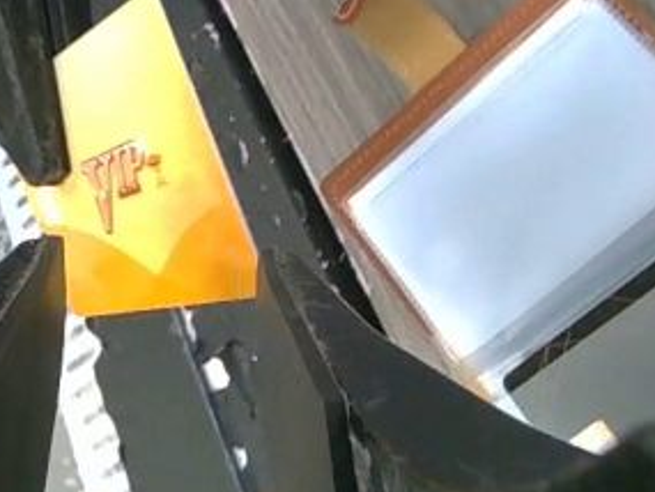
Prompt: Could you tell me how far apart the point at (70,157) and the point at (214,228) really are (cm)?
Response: 4

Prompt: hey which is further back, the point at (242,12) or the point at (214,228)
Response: point at (242,12)

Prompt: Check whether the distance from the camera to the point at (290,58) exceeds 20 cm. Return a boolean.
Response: true

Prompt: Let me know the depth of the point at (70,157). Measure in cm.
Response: 20

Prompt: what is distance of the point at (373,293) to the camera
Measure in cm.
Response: 33

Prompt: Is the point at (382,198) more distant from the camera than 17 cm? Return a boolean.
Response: true

